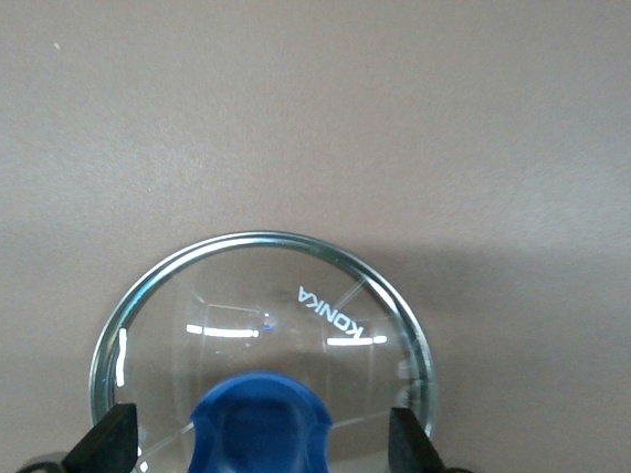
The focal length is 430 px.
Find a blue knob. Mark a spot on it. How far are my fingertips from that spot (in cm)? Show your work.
Where the fingertips would meet: at (263, 431), depth ≈ 16.4 cm
Blue knob: at (260, 442), depth ≈ 16.8 cm
Ahead = object depth - fingertip depth = 16.8 - 16.4 = 0.4 cm
Right of the fingertips ≈ -0.2 cm
Down from the fingertips ≈ 0.5 cm
Straight-line distance = sqrt(ahead^2 + right^2 + down^2) = sqrt(0.4^2 + (-0.2)^2 + 0.5^2) = 0.7 cm
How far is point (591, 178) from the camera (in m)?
0.214
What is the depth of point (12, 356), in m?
0.215
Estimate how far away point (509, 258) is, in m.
0.217
